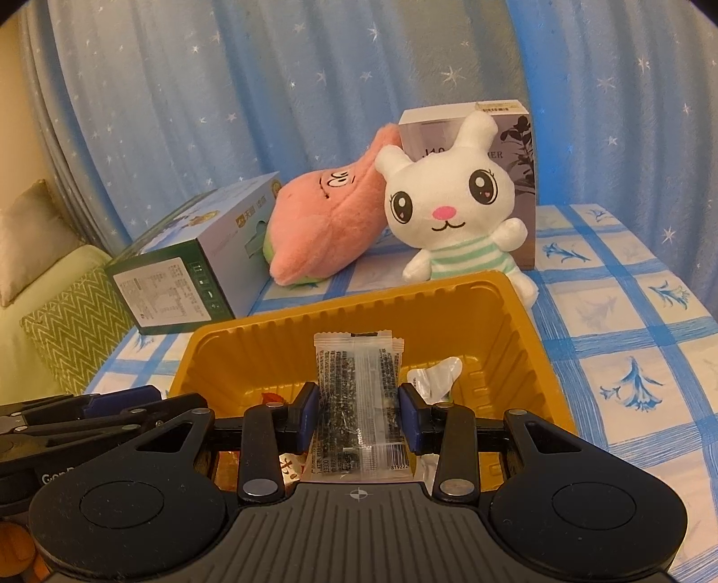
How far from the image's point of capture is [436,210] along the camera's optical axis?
262 mm

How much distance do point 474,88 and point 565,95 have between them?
166 millimetres

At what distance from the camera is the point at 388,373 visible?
0.144m

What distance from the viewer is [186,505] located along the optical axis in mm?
47

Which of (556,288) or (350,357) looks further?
(556,288)

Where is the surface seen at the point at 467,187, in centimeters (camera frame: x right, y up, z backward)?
(8.8, 9.8, -24.6)

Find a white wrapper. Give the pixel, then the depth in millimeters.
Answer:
(436, 373), 230 millimeters

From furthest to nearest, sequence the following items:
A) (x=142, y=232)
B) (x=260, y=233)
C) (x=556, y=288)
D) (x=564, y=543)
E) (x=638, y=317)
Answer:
(x=142, y=232) > (x=260, y=233) > (x=556, y=288) > (x=638, y=317) > (x=564, y=543)

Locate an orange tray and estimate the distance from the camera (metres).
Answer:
[314, 314], 0.256 metres

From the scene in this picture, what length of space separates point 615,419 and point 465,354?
13.8cm

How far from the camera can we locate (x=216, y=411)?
25.7 cm

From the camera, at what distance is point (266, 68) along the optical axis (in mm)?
515

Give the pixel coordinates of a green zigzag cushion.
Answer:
[67, 324]

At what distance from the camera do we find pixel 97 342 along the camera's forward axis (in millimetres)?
848

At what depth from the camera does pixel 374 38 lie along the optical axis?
0.440 m

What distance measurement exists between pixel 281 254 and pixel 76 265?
1101 millimetres

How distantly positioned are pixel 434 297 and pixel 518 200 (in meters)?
0.160

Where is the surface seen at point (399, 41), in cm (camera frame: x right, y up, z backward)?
(6.3, 40.8, -38.5)

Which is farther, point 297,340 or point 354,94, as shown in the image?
point 354,94

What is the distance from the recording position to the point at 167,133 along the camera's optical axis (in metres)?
0.678
